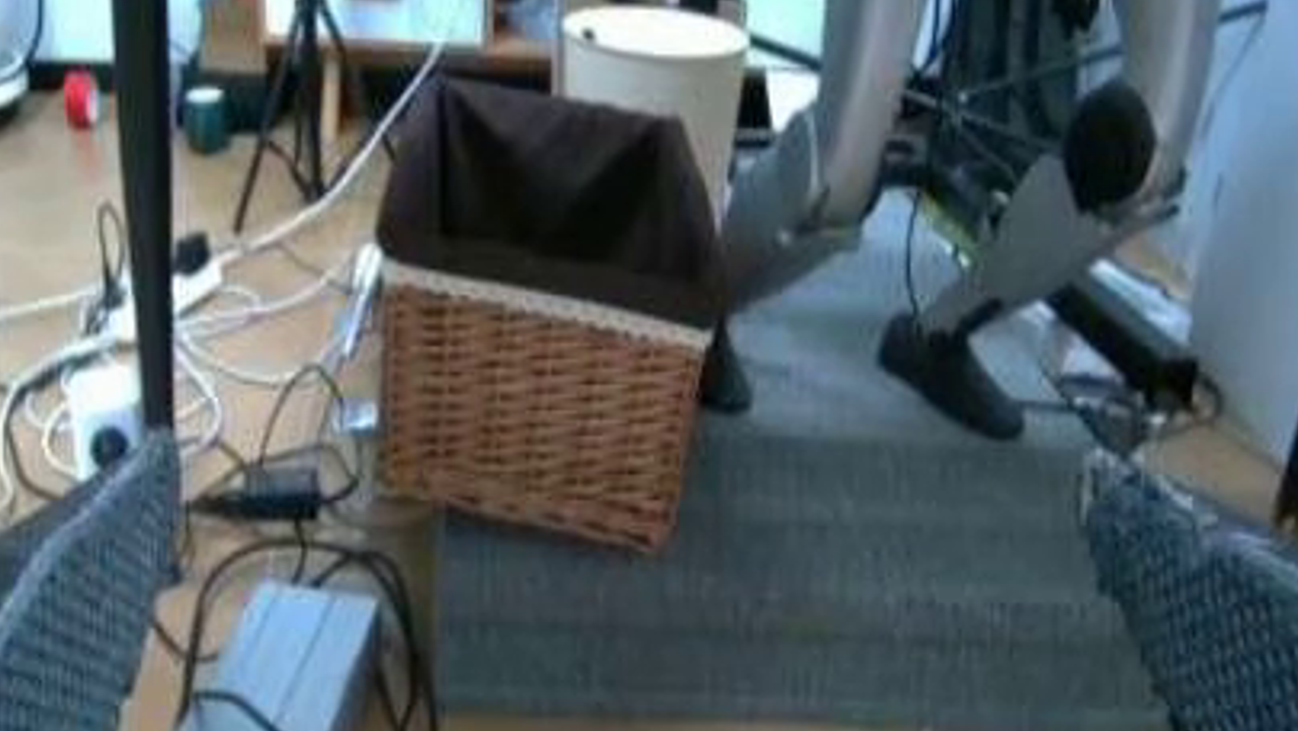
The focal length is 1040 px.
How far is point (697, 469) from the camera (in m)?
1.14
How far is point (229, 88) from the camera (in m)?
2.32
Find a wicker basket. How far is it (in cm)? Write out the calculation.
Location: (536, 408)
Endpoints: (385, 378), (686, 440)
Apparent span = sqrt((686 - 385)**2 + (440 - 378)**2) = 307 px
Real span ~ 28.8 cm
Depth = focal length * real span / apparent span = 1040 * 28.8 / 307 = 97.6 cm
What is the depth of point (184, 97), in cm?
231.0
